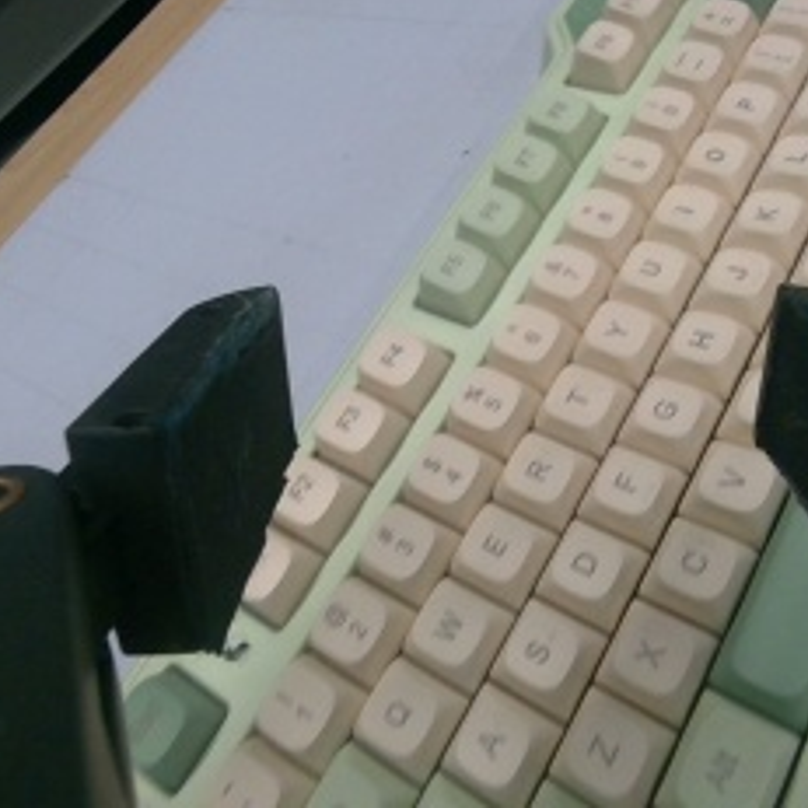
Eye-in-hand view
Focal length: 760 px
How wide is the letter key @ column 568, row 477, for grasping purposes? 17 mm
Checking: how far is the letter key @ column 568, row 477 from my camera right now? 162 mm
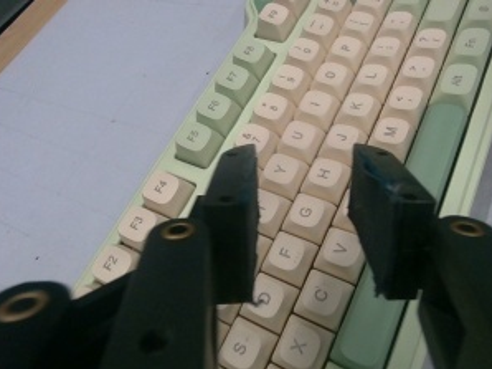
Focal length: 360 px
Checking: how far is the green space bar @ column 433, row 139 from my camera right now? 149 mm
